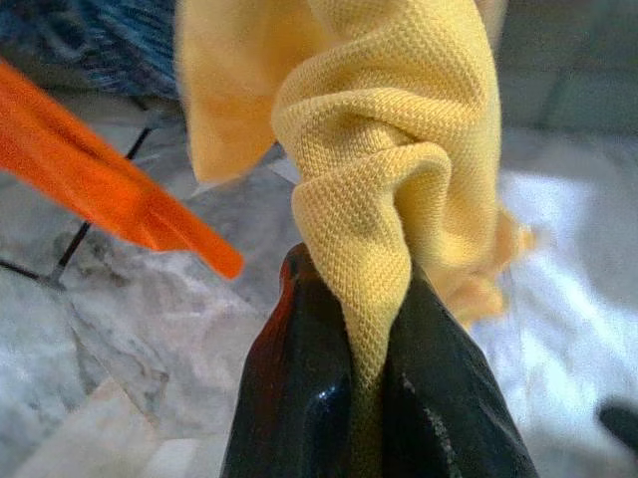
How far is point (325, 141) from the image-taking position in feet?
0.22

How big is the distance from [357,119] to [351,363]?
0.127 ft

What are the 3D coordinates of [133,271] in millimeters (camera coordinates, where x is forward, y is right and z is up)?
(930, -439, -83)

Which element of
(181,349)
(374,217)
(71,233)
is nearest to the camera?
(374,217)

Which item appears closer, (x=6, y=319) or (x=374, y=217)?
(x=374, y=217)

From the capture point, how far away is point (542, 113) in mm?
868

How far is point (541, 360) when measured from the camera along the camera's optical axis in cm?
69.6

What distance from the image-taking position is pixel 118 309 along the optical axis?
89.0 cm

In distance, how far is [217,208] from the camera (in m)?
0.97

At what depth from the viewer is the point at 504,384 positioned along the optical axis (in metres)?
0.69

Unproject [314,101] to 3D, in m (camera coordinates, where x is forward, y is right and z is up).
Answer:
(0.067, -0.001, 0.022)

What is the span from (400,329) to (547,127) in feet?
3.34

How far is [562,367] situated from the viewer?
26.97 inches

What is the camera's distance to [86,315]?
89.6 centimetres

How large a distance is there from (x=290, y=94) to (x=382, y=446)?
0.207 ft

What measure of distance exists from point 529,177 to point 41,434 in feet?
3.79

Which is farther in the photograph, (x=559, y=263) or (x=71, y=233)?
(x=71, y=233)

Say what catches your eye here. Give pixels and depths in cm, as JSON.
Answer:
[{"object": "yellow fabric", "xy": [374, 188], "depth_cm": 5.9}]
